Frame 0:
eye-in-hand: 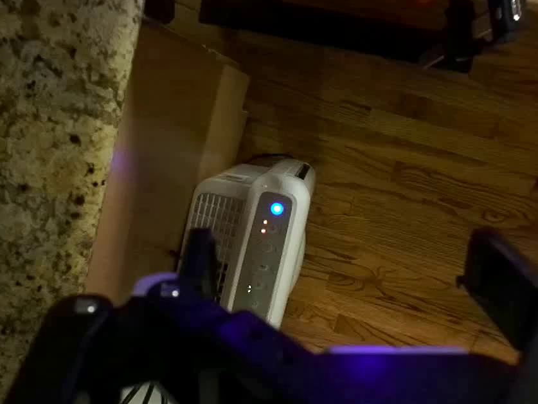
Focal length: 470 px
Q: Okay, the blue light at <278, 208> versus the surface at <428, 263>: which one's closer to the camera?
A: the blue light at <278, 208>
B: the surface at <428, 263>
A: A
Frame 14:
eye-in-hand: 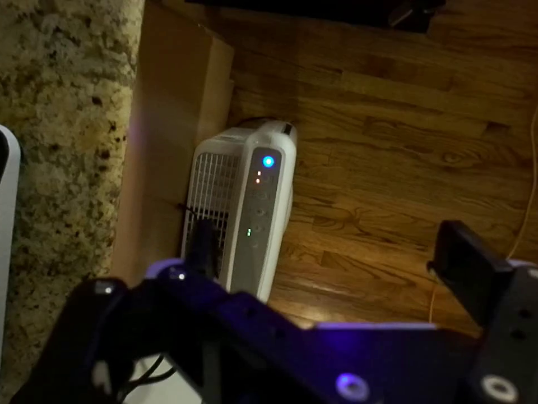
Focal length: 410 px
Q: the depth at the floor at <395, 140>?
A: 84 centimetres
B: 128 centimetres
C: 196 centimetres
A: B
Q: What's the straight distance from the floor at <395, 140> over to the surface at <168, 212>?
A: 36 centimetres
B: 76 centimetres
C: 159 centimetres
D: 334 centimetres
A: B
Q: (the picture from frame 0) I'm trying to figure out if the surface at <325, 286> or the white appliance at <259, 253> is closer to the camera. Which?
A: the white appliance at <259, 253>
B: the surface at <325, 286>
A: A
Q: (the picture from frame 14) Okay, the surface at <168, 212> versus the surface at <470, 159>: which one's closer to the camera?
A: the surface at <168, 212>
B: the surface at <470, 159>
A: A
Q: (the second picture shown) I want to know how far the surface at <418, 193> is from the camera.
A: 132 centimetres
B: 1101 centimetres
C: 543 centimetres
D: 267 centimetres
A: A
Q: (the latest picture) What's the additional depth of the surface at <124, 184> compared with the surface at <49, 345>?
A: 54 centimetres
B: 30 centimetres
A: A
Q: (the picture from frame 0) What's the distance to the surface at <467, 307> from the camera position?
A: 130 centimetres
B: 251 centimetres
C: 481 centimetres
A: A
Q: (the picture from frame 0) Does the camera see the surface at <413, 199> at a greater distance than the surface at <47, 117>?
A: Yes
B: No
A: A
